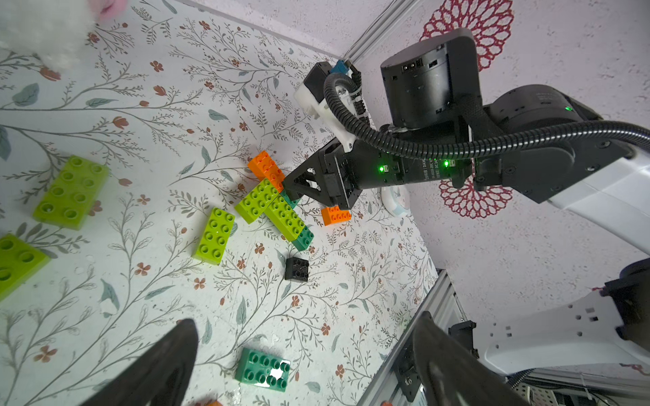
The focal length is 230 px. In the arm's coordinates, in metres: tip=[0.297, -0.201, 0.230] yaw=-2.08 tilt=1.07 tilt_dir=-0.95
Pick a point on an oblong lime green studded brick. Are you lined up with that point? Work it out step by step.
Oblong lime green studded brick: pixel (211, 248)
Spot straight below the gripper: (184, 323)
Error right in the image ~ 0.009 m
Error up in the image ~ 0.078 m
Image right, in the arm's axes = (cos(yaw), sin(yaw)) = (cos(-2.08), sin(-2.08)) = (-0.487, -0.873)
Image up, in the arm's axes = (-sin(yaw), cos(yaw)) = (0.873, -0.487)
Move = error right * image right + error up * image up = 0.009 * (-0.487, -0.873) + 0.078 * (0.873, -0.487) = (0.064, -0.046) m
New position = tip + move = (0.297, -0.201) + (0.064, -0.046) = (0.361, -0.247) m
Length of the move = sqrt(0.064**2 + (-0.046)**2) = 0.079 m
Lined up (within 0.02 m)? 0.079 >= 0.02, so no
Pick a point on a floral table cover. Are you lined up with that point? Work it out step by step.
Floral table cover: pixel (172, 102)
Spot straight below the gripper: (184, 323)
Error right in the image ~ -0.074 m
Error up in the image ~ 0.272 m
Image right, in the arm's axes = (cos(yaw), sin(yaw)) = (cos(-2.08), sin(-2.08)) = (-0.487, -0.873)
Image up, in the arm's axes = (-sin(yaw), cos(yaw)) = (0.873, -0.487)
Move = error right * image right + error up * image up = -0.074 * (-0.487, -0.873) + 0.272 * (0.873, -0.487) = (0.273, -0.068) m
New position = tip + move = (0.297, -0.201) + (0.273, -0.068) = (0.570, -0.269) m
Length of the move = sqrt(0.273**2 + (-0.068)**2) = 0.281 m
Lined up (within 0.02 m)? 0.281 >= 0.02, so no
